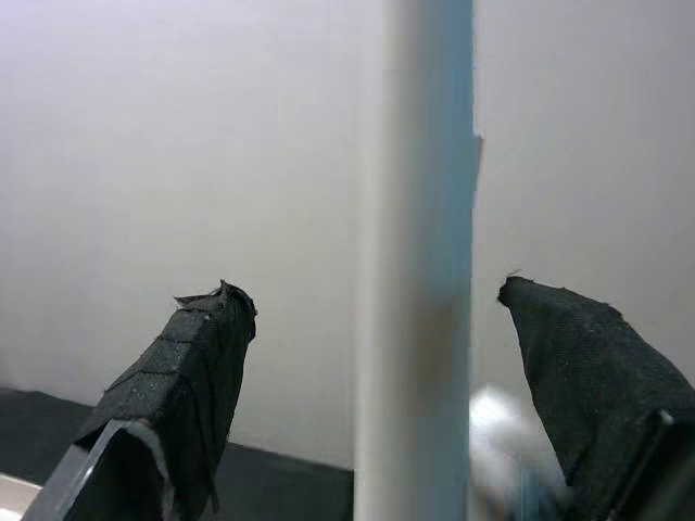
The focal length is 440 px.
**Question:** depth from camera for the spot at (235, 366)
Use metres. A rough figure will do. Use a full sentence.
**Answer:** The distance from the camera to the spot at (235, 366) is 0.09 metres.

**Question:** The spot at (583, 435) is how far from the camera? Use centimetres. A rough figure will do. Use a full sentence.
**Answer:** The estimated depth of the spot at (583, 435) from the camera is 7 centimetres.

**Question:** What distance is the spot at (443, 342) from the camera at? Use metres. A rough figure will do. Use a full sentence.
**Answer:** From the viewpoint of this photo, the spot at (443, 342) is 0.09 metres away.

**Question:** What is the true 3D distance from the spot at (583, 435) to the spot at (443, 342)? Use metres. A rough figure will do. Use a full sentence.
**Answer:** The distance from the spot at (583, 435) to the spot at (443, 342) is 0.03 metres.

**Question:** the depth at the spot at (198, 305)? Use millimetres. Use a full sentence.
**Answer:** Measured from the camera, the spot at (198, 305) is 83 millimetres away.

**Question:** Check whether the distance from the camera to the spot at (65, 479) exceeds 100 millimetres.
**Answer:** no

